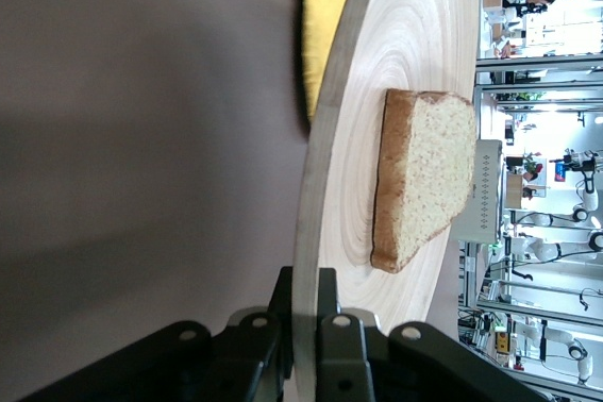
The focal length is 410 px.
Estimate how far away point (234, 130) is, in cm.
35.4
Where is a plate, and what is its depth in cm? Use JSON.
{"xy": [405, 19], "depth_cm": 22.6}
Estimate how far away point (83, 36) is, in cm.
23.1
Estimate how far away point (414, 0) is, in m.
0.225
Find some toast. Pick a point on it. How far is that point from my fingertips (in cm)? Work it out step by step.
Where the fingertips would meet: pixel (308, 307), depth ≈ 16.4 cm
Toast: pixel (426, 173), depth ≈ 25.7 cm
Ahead = object depth - fingertip depth = 25.7 - 16.4 = 9.3 cm
Right of the fingertips ≈ 6.8 cm
Down from the fingertips ≈ -4.8 cm
Straight-line distance = sqrt(ahead^2 + right^2 + down^2) = sqrt(9.3^2 + 6.8^2 + (-4.8)^2) = 12.5 cm
